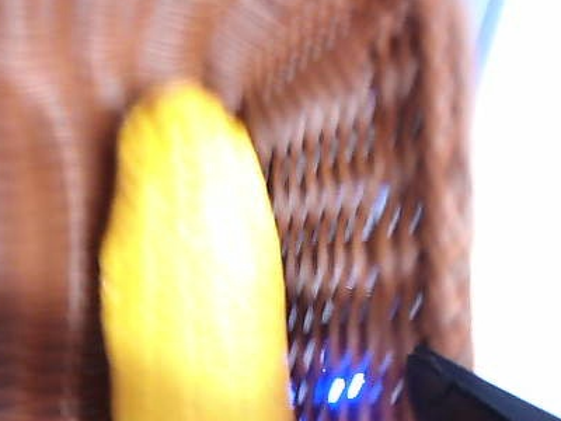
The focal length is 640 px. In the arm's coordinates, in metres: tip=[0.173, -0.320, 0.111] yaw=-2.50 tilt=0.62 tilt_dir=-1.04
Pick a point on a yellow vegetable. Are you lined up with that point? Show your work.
Yellow vegetable: pixel (198, 368)
Spot straight below the gripper: (178, 383)
Error right in the picture ≈ 0.006 m
Error up in the picture ≈ 0.004 m
Picture right, in the arm's axes = (cos(yaw), sin(yaw)) = (cos(-2.50), sin(-2.50)) = (-0.801, -0.598)
Picture up, in the arm's axes = (-sin(yaw), cos(yaw)) = (0.598, -0.801)
Move = error right × picture right + error up × picture up = 0.006 × (-0.801, -0.598) + 0.004 × (0.598, -0.801) = (-0.002, -0.007) m
Target = tip + move = (0.173, -0.320) + (-0.002, -0.007) = (0.171, -0.327) m
Distance to move = √((-0.002)² + (-0.007)²) = 0.007 m
Lined up (within 0.02 m)? 0.007 < 0.02, so yes
